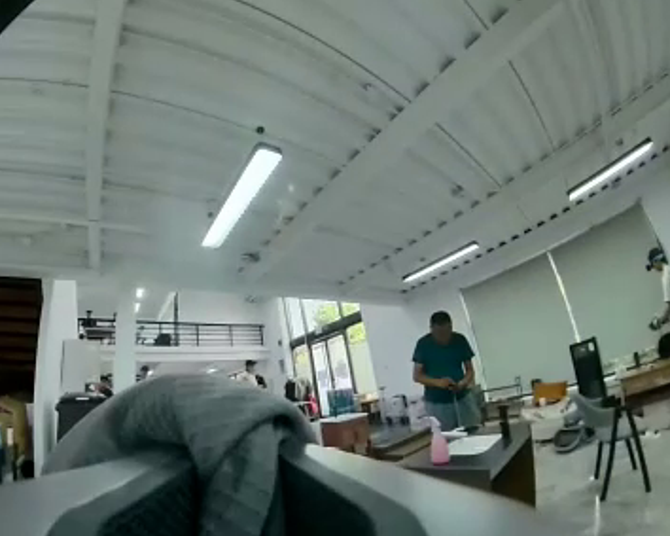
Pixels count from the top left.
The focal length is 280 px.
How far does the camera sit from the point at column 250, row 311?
about 18.9 feet
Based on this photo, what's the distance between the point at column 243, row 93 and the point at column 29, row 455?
about 12.4 feet
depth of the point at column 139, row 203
about 6.9 feet
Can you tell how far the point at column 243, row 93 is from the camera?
about 5.3 feet
